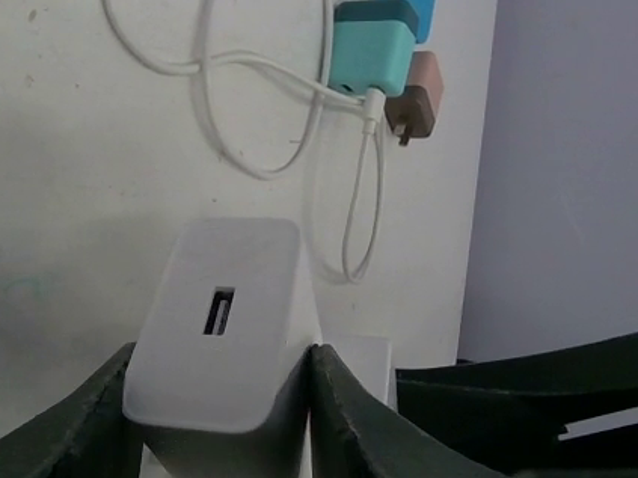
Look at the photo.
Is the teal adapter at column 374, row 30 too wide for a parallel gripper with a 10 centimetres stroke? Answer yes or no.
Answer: no
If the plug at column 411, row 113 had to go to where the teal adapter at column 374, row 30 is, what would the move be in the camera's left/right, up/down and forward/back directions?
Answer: left 4.1 centimetres; up 2.1 centimetres; back 8.9 centimetres
